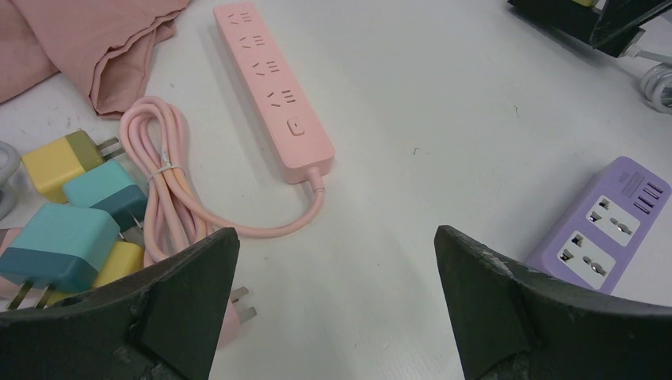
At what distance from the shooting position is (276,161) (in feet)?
0.98

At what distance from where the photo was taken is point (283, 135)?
27.8cm

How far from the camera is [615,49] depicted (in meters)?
0.41

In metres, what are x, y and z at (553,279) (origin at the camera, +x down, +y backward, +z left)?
(0.024, -0.090, -0.056)

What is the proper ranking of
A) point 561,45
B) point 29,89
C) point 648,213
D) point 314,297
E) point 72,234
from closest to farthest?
point 72,234 → point 314,297 → point 648,213 → point 29,89 → point 561,45

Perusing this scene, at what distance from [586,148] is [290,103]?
0.985 ft

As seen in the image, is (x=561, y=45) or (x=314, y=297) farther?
(x=561, y=45)

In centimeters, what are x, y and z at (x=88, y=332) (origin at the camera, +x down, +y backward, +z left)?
(2.5, -6.0, 4.5)

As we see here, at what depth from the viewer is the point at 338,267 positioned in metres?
0.25

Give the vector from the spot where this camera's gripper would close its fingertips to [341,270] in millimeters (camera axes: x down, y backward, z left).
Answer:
(40, -104, -2)

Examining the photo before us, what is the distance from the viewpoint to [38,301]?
0.643 feet

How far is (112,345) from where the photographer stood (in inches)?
2.62

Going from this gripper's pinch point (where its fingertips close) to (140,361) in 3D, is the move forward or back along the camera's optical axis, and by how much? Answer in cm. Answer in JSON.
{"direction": "back", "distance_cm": 7.3}

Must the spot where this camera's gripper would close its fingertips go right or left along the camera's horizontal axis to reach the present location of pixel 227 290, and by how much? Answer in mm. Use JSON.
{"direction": "left", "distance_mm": 43}

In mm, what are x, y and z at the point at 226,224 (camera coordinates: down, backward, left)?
(24, -249, 84)

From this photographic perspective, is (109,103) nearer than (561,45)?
Yes

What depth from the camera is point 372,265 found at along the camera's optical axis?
258 mm

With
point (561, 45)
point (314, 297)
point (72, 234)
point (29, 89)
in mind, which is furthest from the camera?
point (561, 45)

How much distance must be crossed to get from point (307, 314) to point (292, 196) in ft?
0.31

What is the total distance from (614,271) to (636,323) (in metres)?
0.25

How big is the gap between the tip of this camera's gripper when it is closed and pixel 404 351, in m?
0.13

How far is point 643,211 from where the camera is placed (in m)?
0.27

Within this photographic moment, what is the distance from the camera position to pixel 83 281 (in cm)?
19.2

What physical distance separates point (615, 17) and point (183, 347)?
506 millimetres

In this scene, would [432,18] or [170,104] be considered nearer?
[170,104]

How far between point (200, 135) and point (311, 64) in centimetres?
14.3

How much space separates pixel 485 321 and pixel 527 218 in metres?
0.23
